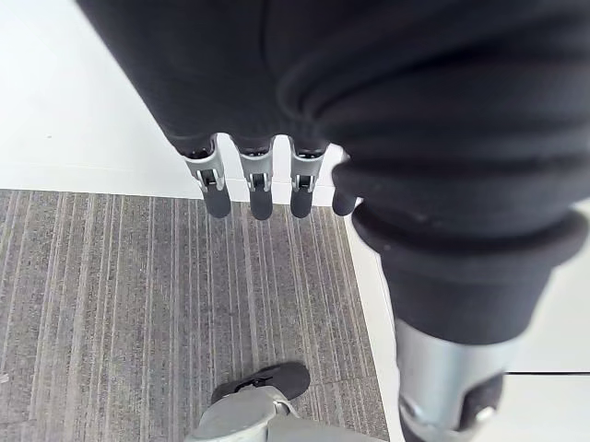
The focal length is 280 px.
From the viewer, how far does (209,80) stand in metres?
0.067

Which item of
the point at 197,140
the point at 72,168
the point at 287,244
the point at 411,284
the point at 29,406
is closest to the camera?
the point at 411,284

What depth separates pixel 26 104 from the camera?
416mm

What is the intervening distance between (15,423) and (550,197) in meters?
0.706

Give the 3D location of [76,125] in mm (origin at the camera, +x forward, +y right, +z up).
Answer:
(461, -370, 169)

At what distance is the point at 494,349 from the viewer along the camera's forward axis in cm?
6.8

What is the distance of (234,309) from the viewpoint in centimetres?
60.8

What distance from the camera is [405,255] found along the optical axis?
6.6 centimetres

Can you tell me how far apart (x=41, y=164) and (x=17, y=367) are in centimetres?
36.2

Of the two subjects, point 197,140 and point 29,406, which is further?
point 29,406

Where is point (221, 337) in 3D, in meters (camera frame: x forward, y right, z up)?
(0.578, -0.166, -0.223)

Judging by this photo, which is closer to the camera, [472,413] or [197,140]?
[472,413]

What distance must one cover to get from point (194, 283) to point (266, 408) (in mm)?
384

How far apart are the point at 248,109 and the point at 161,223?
0.639m

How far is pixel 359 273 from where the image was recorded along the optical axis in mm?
719

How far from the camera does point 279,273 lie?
0.674 metres

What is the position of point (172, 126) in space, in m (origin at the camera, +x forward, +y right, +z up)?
(0.092, -0.043, 0.034)

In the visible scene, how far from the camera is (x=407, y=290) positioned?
0.072m

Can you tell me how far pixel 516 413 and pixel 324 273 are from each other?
432 mm

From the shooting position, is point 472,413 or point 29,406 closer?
point 472,413

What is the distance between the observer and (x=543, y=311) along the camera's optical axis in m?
0.341

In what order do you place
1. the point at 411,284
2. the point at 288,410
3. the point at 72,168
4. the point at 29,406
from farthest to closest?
the point at 72,168 → the point at 29,406 → the point at 288,410 → the point at 411,284

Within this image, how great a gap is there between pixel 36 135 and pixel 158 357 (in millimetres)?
440
